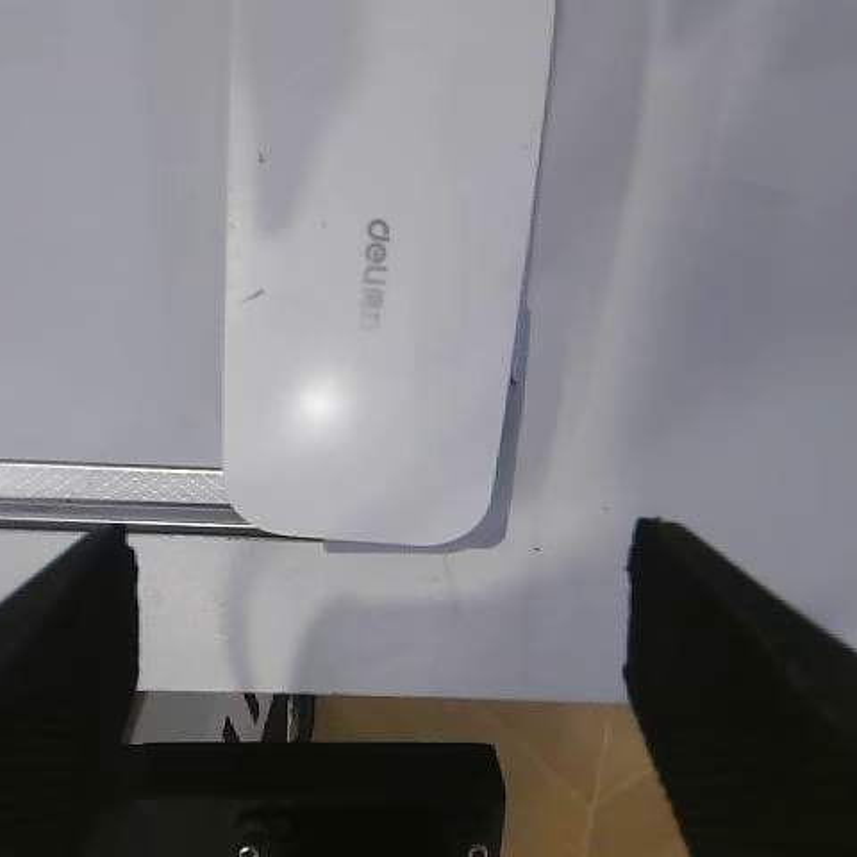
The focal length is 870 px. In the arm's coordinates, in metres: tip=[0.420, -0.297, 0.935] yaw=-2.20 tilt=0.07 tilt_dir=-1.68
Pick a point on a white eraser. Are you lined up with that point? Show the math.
White eraser: at (377, 268)
Going straight down, the gripper lands at: (354, 382)
Gap right in the image ≈ 0.005 m
Gap up in the image ≈ 0.025 m
Image right, in the arm's axes = (cos(yaw), sin(yaw)) = (cos(-2.20), sin(-2.20)) = (-0.589, -0.808)
Image up, in the arm's axes = (-sin(yaw), cos(yaw)) = (0.808, -0.589)
Move = gap right × image right + gap up × image up = 0.005 × (-0.589, -0.808) + 0.025 × (0.808, -0.589) = (0.017, -0.019) m
Target = tip + move = (0.420, -0.297) + (0.017, -0.019) = (0.437, -0.316) m
Distance to move = √(0.017² + (-0.019)²) = 0.025 m
Lined up (within 0.02 m)? 0.025 ≥ 0.02, so no
